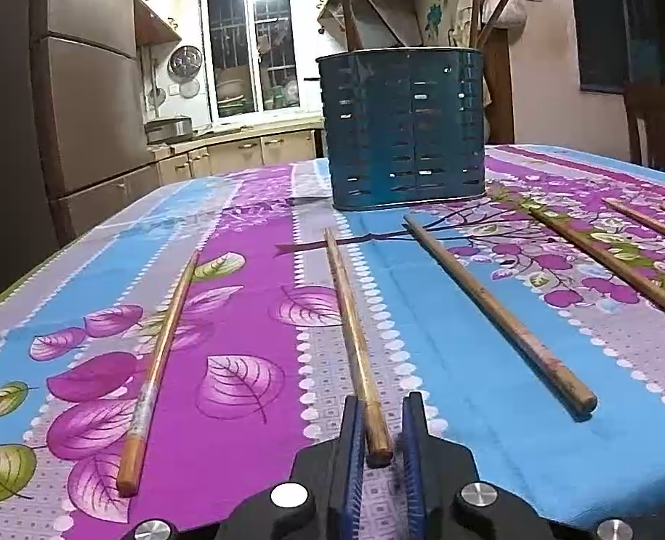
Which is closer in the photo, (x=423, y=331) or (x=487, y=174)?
(x=423, y=331)

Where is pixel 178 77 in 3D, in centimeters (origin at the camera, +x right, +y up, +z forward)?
(-127.4, 155.9, 324.9)

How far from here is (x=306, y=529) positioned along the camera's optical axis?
69mm

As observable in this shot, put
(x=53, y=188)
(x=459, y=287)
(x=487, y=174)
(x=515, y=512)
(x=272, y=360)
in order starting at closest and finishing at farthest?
(x=515, y=512), (x=272, y=360), (x=459, y=287), (x=487, y=174), (x=53, y=188)

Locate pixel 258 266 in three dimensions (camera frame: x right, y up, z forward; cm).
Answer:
(-4.8, 0.2, 29.0)

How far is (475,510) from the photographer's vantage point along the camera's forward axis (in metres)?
0.067

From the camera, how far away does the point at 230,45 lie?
10.983 feet

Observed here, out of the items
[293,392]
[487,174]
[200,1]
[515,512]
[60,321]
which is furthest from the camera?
[200,1]

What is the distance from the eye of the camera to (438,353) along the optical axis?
0.166m

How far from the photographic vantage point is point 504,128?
1594mm

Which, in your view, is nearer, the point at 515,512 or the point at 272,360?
the point at 515,512

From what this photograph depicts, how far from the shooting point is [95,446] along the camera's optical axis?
134 mm

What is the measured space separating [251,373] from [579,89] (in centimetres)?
193.8

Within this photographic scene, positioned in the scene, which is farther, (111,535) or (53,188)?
(53,188)

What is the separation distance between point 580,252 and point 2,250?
3.523 ft

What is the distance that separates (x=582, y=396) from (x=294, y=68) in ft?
12.621

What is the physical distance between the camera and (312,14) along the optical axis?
3338 millimetres

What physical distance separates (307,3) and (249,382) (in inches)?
153.13

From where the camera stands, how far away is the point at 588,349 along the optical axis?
15.1 cm

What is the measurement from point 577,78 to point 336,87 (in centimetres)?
169.3

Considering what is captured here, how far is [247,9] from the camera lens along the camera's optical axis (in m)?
3.270

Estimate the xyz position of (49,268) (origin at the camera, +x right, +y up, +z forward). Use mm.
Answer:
(-278, 5, 375)

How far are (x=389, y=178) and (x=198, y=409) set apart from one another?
288mm
